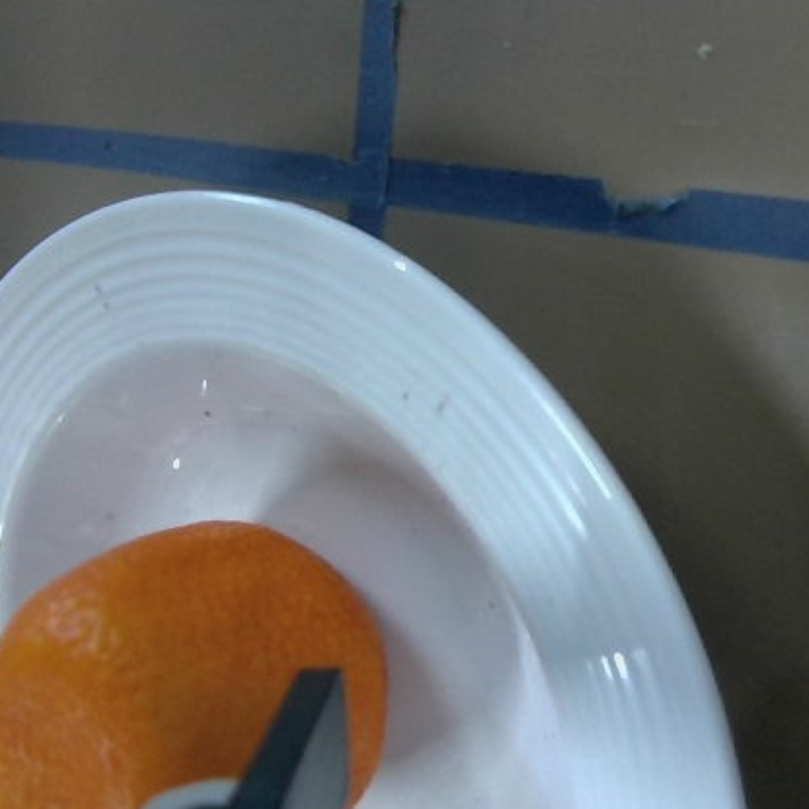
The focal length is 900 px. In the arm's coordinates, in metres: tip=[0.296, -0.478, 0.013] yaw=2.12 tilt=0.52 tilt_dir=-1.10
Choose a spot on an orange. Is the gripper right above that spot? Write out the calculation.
Orange: at (139, 677)
Going straight down, the gripper lands at: (595, 697)
Error right in the picture ≈ -0.058 m
Error up in the picture ≈ 0.010 m
Picture right, in the arm's axes = (cos(yaw), sin(yaw)) = (cos(2.12), sin(2.12)) = (-0.522, 0.853)
Picture up, in the arm's axes = (-sin(yaw), cos(yaw)) = (-0.853, -0.522)
Move = error right × picture right + error up × picture up = -0.058 × (-0.522, 0.853) + 0.010 × (-0.853, -0.522) = (0.022, -0.055) m
Goal = tip + move = (0.296, -0.478) + (0.022, -0.055) = (0.318, -0.533) m
Length of the move = √(0.022² + (-0.055)²) = 0.059 m
Lined up (within 0.02 m)? 0.059 ≥ 0.02, so no
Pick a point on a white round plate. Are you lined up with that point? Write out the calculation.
White round plate: at (195, 355)
Going straight down, the gripper lands at: (595, 697)
Error right in the picture ≈ -0.081 m
Error up in the picture ≈ 0.060 m
Picture right, in the arm's axes = (cos(yaw), sin(yaw)) = (cos(2.12), sin(2.12)) = (-0.522, 0.853)
Picture up, in the arm's axes = (-sin(yaw), cos(yaw)) = (-0.853, -0.522)
Move = error right × picture right + error up × picture up = -0.081 × (-0.522, 0.853) + 0.060 × (-0.853, -0.522) = (-0.009, -0.100) m
Goal = tip + move = (0.296, -0.478) + (-0.009, -0.100) = (0.287, -0.578) m
Length of the move = √((-0.009)² + (-0.100)²) = 0.100 m
Lined up (within 0.02 m)? 0.100 ≥ 0.02, so no
